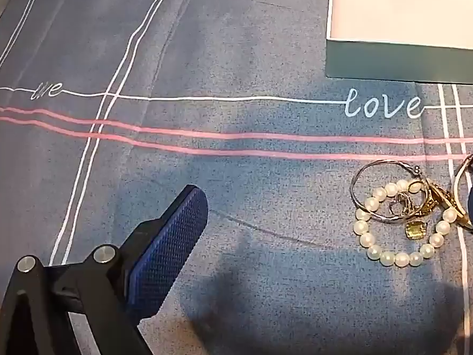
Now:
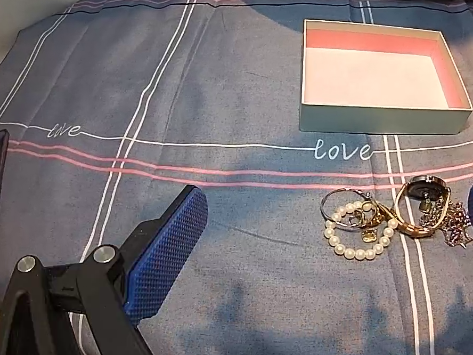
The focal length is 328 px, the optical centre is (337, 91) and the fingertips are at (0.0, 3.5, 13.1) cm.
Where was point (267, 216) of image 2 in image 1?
[275, 200]
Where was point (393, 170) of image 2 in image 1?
[450, 134]
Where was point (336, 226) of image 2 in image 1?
[370, 217]
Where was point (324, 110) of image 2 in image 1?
[358, 48]
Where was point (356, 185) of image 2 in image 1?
[400, 155]
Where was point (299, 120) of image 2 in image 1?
[325, 62]
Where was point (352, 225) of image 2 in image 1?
[393, 216]
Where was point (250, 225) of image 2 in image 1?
[251, 213]
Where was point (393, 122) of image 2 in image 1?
[450, 67]
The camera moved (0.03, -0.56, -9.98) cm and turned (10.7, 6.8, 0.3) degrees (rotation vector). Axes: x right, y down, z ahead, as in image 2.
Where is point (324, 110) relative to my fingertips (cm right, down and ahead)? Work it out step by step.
Match in image 1: (358, 48)
Lens distortion: small
Corrected for the turn = (358, 48) rotated by (-10.7, -6.8, -0.3) degrees = (319, 110)
Shift in x = 319 - 324 = -5 px, too small to triangulate
Estimated depth ≈ 34.2 cm
Right of the camera = (x - centre x) * depth / focal length = (324 - 337) * 34.2 / 328 = -1.4 cm
Down from the camera = (y - centre y) * depth / focal length = (110 - 91) * 34.2 / 328 = 2.0 cm
From the fingertips = (right, down, depth) - fingertips = (-1.4, 2.0, 34.2) - (0.0, 3.5, 13.1) = (-1.4, -1.5, 21.1) cm
Between the fingers? no
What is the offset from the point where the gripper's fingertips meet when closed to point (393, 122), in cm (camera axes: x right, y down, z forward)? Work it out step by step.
Match in image 1: (450, 67)
Lens distortion: too large to triangulate
Estimated depth ≈ 36.4 cm
Right of the camera = (x - centre x) * depth / focal length = (393 - 337) * 36.4 / 328 = 6.2 cm
Down from the camera = (y - centre y) * depth / focal length = (122 - 91) * 36.4 / 328 = 3.4 cm
From the fingertips = (right, down, depth) - fingertips = (6.2, 3.4, 36.4) - (0.0, 3.5, 13.1) = (6.2, -0.1, 23.3) cm
Between the fingers? no
